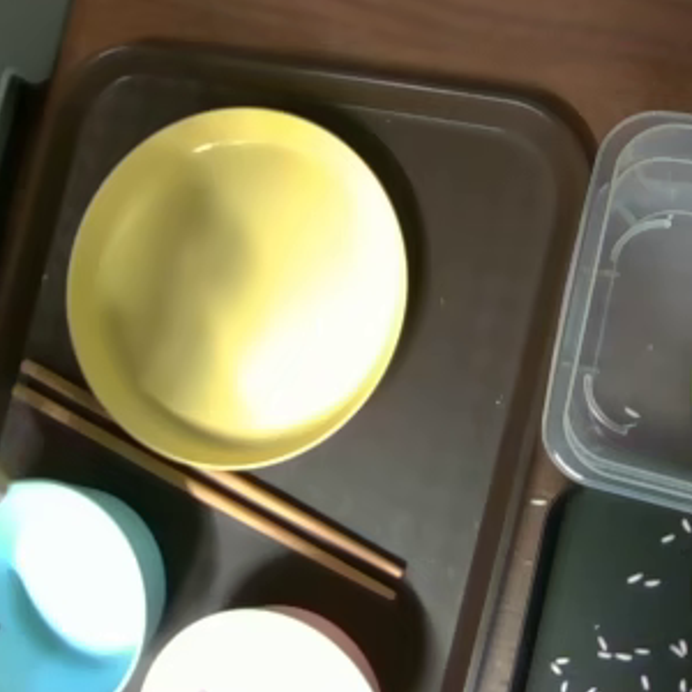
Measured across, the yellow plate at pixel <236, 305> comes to 0.18 meters.
